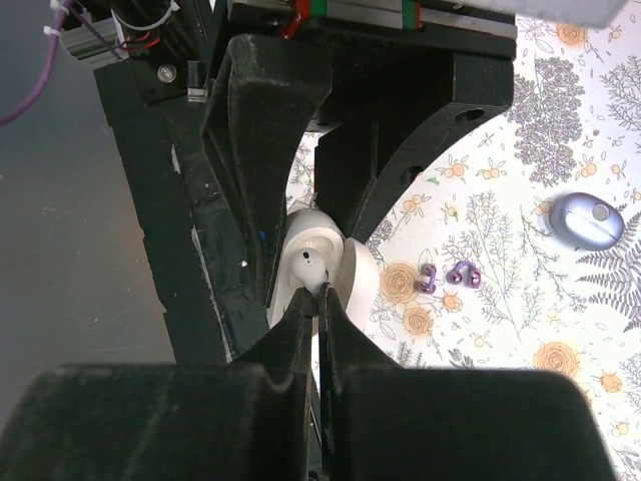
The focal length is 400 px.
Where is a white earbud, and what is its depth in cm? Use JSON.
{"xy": [307, 266], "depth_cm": 14.1}
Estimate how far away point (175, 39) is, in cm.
40.5
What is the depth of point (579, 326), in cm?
38.5
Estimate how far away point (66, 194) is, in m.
0.412
